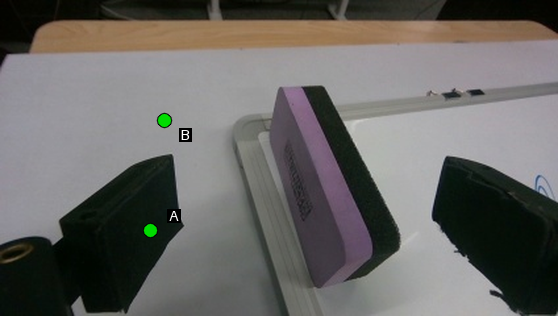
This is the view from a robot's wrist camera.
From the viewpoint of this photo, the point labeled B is 22.0 cm away.
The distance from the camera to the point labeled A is 7.7 cm.
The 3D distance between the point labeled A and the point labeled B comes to 16.1 cm.
